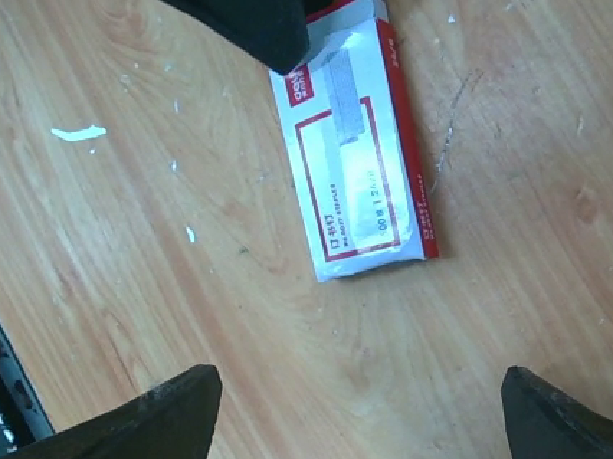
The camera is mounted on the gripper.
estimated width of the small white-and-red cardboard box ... 39 millimeters
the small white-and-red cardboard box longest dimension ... 74 millimeters
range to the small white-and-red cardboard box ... 160 millimeters
